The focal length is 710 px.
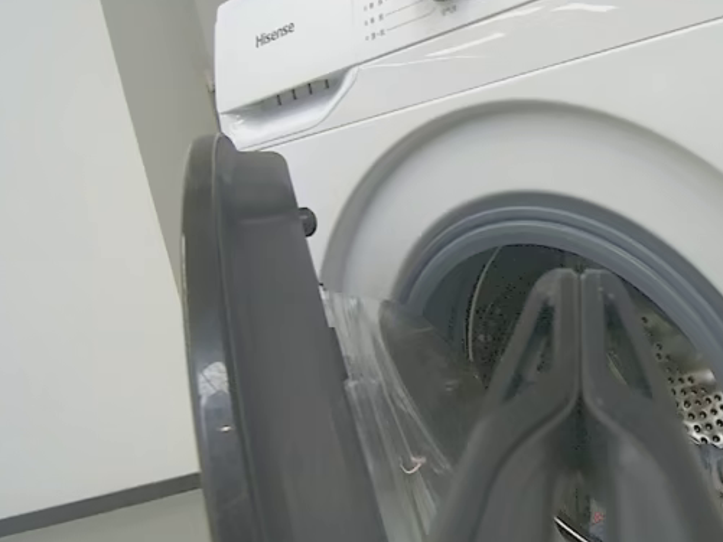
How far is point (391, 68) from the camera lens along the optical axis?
484 mm

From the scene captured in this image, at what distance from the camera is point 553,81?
0.377m

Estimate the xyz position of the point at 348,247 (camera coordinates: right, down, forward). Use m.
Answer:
(-0.009, -0.019, 0.559)

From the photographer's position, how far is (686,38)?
0.308 metres

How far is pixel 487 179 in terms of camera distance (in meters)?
0.441

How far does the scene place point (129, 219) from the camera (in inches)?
59.23

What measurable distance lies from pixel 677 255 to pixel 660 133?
6.9 centimetres

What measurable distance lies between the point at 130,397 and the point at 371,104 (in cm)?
118.7

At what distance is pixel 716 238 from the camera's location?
1.085 ft

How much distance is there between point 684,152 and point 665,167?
1.5 cm

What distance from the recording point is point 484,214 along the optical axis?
0.451 metres

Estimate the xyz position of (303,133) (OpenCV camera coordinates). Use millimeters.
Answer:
(-45, -109, 576)

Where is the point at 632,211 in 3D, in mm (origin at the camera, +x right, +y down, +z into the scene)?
(146, -31, 364)

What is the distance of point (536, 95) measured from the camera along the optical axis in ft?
1.275

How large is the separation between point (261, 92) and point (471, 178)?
23.9cm

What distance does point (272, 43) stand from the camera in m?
0.592

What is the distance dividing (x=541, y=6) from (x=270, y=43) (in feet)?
0.924
